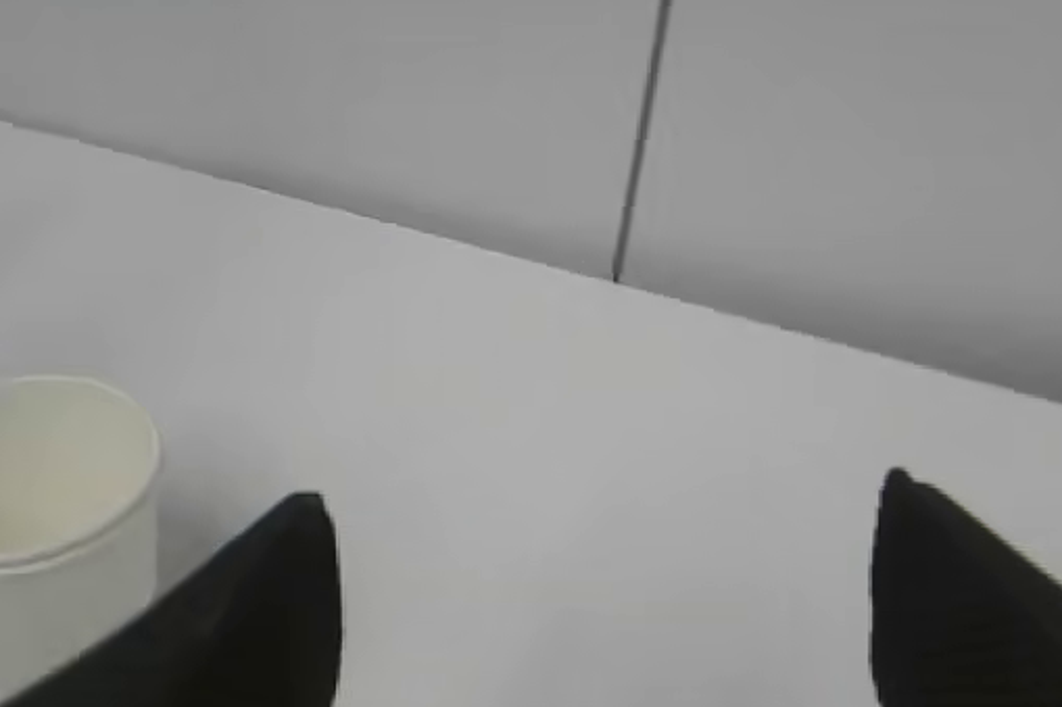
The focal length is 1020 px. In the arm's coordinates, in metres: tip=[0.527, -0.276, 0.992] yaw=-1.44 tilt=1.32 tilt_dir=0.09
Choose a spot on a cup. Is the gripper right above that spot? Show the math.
Cup: at (42, 553)
Going straight down, the gripper lands: below the image
Gap right in the image ≈ -0.123 m
Gap up in the image ≈ 0.101 m
Image right, in the arm's axes = (cos(yaw), sin(yaw)) = (cos(-1.44), sin(-1.44)) = (0.130, -0.991)
Image up, in the arm's axes = (-sin(yaw), cos(yaw)) = (0.991, 0.130)
Move = gap right × image right + gap up × image up = -0.123 × (0.130, -0.991) + 0.101 × (0.991, 0.130) = (0.084, 0.135) m
New position = tip + move = (0.527, -0.276) + (0.084, 0.135) = (0.611, -0.141) m
Length of the move = √(0.084² + 0.135²) = 0.159 m
Lined up (within 0.02 m)? 0.159 ≥ 0.02, so no
